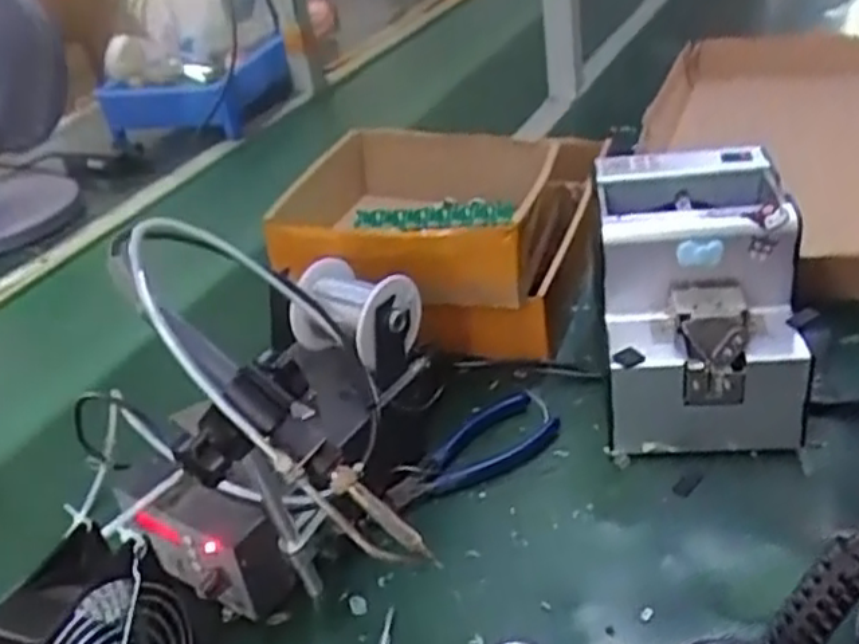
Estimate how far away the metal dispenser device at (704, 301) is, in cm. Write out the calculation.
Endpoints: (704, 150), (704, 453)
Physical size ≈ 21.2 cm
Apparent size = 453 − 150 = 303 px
Focal length ≈ 870 px
Depth = focal length × physical size / apparent size = 870 × 21.2 / 303 = 60.9 cm
